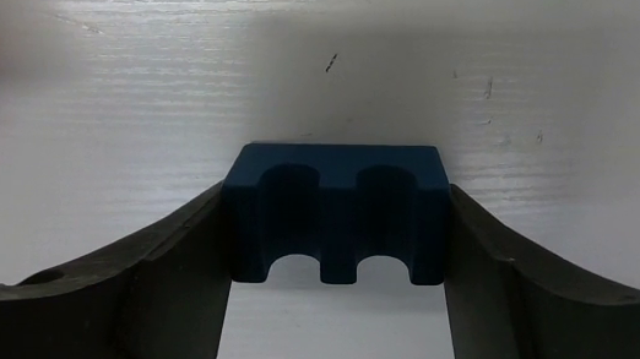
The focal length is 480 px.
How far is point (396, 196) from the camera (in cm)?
13.5
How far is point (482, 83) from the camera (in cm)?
14.1
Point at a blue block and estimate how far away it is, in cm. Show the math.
Position in the image: (335, 191)
Opposite edges: (226, 212), (447, 215)
Size in the image = √((447 - 226)² + (215 - 212)²) = 221 px
Real size ≈ 5.8 cm
Distance = focal length × real size / size in the image = 480 × 5.8 / 221 = 12.6 cm
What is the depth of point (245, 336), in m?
0.177
